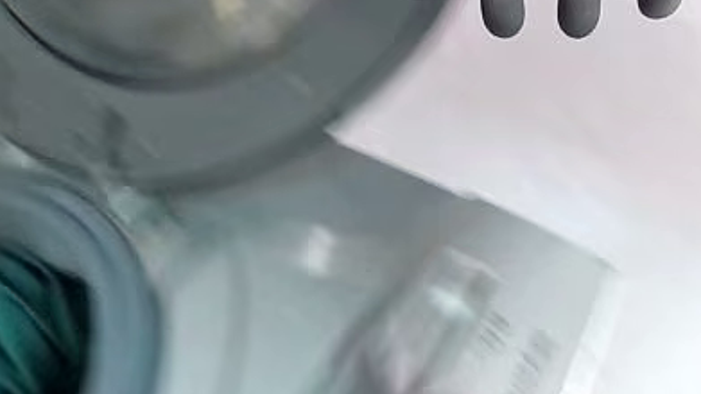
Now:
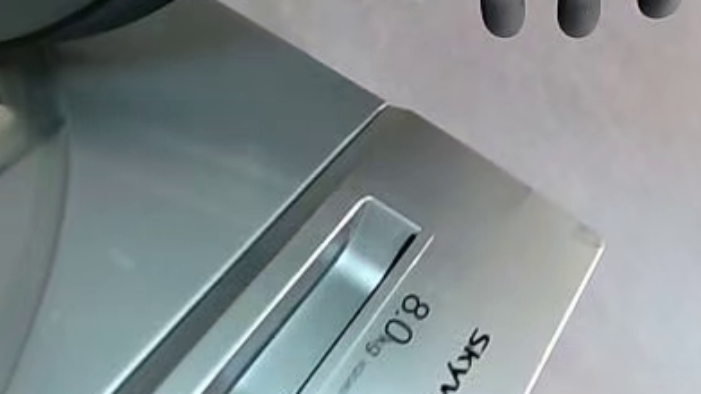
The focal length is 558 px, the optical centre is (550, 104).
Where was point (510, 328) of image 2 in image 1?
[561, 333]
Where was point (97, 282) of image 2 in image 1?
[281, 329]
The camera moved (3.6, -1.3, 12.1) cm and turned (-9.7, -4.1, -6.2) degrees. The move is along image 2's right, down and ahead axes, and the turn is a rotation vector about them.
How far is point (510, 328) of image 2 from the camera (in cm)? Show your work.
Match in image 1: (561, 333)
Lens distortion: small
Without the rotation = (561, 333) rotated by (9.7, 4.1, 6.2) degrees = (581, 231)
Parallax in y = 231 - 328 = -97 px
Pixels from centre = 231 - 104 = 127 px
Depth = (focal length * move down - pixels from centre * move ahead) / parallax = (558 * (-1.3) - 127 * 12.1) / (-97) = (-725.4 - 1536.7) / (-97) = -2262.1 / (-97) = 23.3 cm
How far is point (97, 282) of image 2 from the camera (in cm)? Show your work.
Match in image 1: (281, 329)
Lens distortion: small
Without the rotation = (281, 329) rotated by (9.7, 4.1, 6.2) degrees = (324, 195)
Parallax in x = 324 - 97 = 227 px
Pixels from centre = 324 - 550 = -226 px
Depth = (focal length * move right - pixels from centre * move ahead) / parallax = (558 * 3.6 - (-226) * 12.1) / 227 = (2008.8 - (-2734.6)) / 227 = 4743.4 / 227 = 20.9 cm
